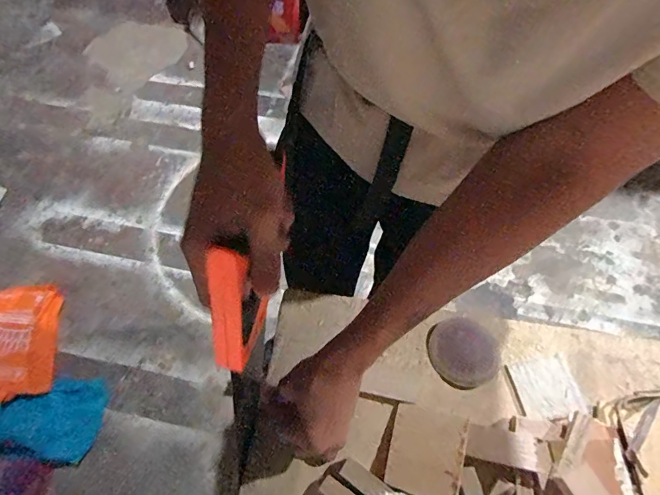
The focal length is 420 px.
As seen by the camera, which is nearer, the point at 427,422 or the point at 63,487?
the point at 427,422

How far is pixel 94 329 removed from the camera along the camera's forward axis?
1267mm

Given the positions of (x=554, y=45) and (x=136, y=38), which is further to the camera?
(x=136, y=38)

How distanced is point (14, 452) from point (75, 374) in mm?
230

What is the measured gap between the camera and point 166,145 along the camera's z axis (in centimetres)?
161.7

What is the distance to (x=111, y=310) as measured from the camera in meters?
1.301

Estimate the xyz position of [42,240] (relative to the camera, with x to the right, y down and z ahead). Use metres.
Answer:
(-1.005, -0.024, 1.393)

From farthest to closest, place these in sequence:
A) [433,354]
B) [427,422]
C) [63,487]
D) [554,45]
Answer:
1. [63,487]
2. [433,354]
3. [427,422]
4. [554,45]

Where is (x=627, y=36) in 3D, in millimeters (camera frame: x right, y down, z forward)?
(131, -93, 192)

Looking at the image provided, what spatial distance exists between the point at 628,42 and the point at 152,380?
1.311m

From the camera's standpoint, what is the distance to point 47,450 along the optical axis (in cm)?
108.0

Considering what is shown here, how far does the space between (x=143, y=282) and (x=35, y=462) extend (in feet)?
1.838

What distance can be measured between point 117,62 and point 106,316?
3.816ft

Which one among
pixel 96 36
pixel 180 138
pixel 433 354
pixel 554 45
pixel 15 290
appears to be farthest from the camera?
pixel 96 36

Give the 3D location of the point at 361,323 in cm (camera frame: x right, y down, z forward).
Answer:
(3.0, 7.3, 40.4)

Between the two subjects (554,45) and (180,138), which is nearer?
(554,45)

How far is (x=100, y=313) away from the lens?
4.245ft

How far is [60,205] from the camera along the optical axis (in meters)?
1.453

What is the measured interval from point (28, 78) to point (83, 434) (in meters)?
1.517

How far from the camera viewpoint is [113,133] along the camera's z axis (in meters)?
1.617

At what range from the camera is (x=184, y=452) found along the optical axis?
1143mm

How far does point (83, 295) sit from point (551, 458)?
135.3cm

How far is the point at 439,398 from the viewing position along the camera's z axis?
0.499 m
